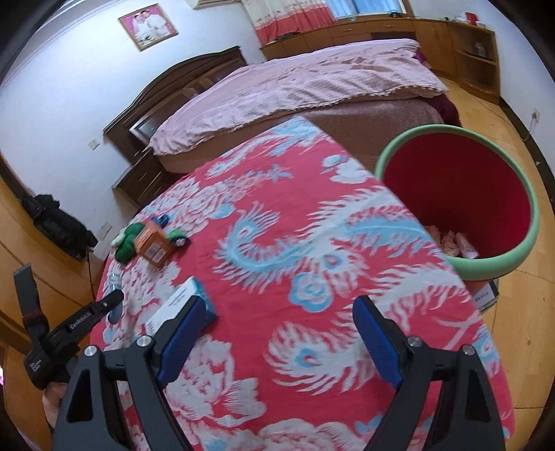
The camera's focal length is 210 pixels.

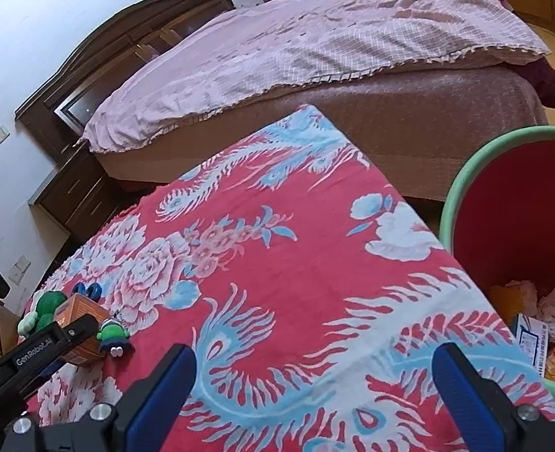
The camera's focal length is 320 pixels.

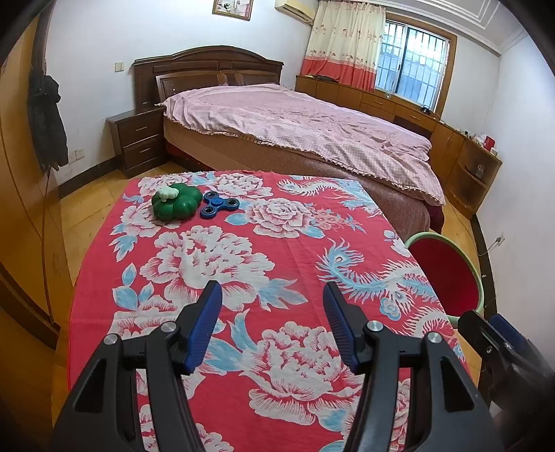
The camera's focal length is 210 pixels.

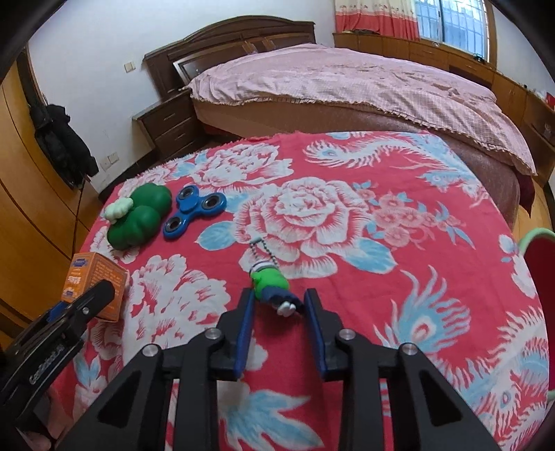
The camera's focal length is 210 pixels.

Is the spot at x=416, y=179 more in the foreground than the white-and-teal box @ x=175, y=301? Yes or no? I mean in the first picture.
no
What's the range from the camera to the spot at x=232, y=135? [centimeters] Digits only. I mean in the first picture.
89.4
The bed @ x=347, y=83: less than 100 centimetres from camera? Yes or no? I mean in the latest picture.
yes
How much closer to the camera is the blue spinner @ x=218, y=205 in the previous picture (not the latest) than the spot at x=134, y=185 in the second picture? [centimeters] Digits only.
121.9
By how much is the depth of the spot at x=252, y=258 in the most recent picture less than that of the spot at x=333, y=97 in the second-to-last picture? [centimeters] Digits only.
254.9
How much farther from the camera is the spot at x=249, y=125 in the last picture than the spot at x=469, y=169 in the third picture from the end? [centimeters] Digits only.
77.3
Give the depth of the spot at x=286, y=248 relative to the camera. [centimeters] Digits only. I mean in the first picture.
20.0
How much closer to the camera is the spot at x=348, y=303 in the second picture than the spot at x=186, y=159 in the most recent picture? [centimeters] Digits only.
11.4
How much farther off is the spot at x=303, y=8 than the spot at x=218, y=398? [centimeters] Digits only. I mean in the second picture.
123.3
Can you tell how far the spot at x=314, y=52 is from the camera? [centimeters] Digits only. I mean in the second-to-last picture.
254.8
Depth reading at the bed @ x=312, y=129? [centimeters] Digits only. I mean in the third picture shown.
101.3
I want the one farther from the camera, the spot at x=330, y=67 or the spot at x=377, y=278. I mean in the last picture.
spot at x=330, y=67
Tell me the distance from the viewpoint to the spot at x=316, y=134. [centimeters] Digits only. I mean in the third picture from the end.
31.8
